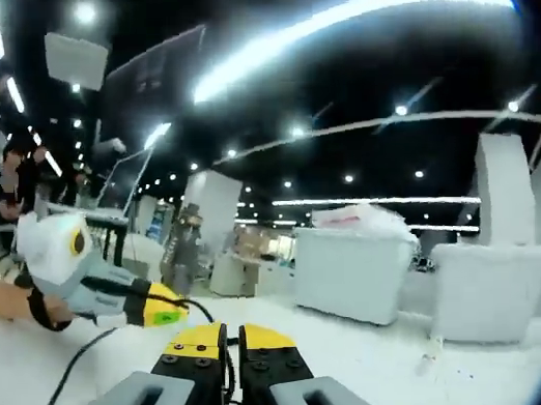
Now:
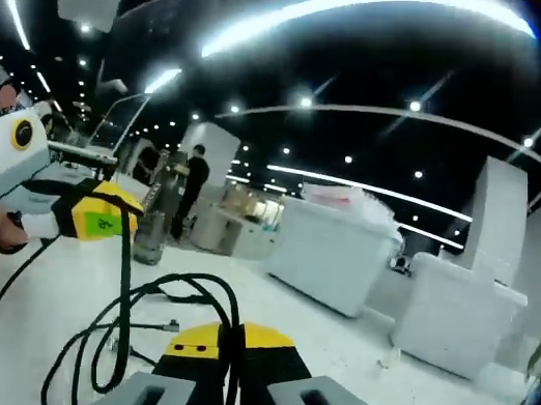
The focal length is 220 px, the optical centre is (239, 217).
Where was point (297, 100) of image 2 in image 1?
[292, 132]
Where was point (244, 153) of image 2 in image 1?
[247, 195]
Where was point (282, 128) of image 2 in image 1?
[281, 163]
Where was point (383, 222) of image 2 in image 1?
[396, 228]
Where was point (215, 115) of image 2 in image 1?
[213, 162]
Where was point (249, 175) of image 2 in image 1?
[256, 215]
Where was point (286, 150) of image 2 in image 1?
[288, 184]
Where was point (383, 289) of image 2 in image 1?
[411, 290]
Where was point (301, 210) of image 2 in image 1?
[314, 238]
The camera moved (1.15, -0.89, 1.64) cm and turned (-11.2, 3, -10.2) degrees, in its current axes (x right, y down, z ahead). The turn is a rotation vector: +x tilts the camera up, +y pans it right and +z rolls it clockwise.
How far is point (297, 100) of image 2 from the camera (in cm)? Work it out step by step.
In image 1: (292, 132)
Lens distortion: too large to triangulate
Depth by eye ≈ 311.4 cm
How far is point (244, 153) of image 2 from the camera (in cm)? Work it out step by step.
In image 1: (247, 195)
Lens distortion: small
Corrected for the turn = (247, 195) rotated by (11.2, -3, 10.2) degrees = (243, 151)
Parallax in y = 151 − 153 = -2 px, too small to triangulate
Depth by eye ≈ 563.0 cm
